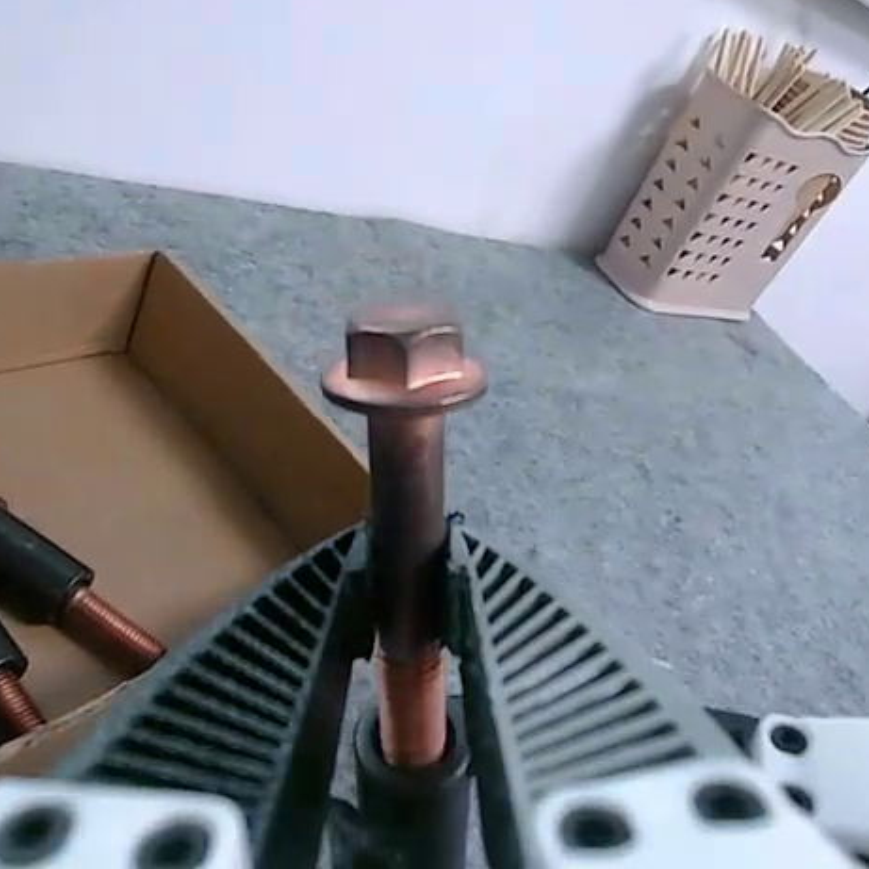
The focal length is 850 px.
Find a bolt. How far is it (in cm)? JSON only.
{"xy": [406, 475], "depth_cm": 11.4}
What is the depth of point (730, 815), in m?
0.075
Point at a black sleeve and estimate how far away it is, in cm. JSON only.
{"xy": [406, 794], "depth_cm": 12.6}
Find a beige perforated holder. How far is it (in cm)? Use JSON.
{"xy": [745, 202], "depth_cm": 60.1}
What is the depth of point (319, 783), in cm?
9.7
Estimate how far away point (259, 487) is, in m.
0.322
